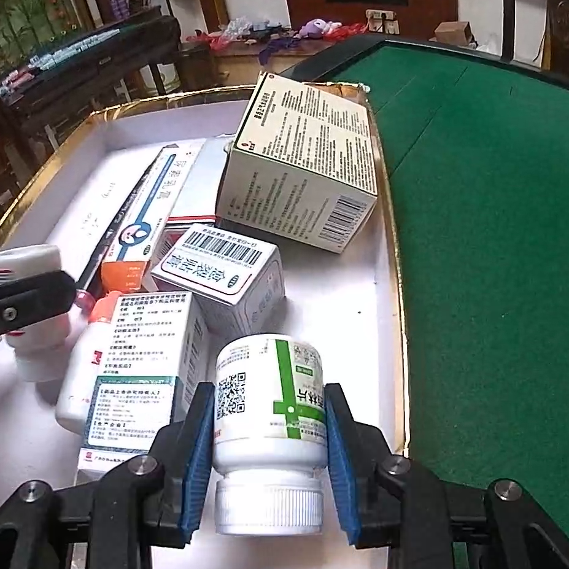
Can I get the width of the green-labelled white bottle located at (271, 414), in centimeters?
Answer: 3.1 centimeters
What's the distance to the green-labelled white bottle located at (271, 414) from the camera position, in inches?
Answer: 3.8 inches
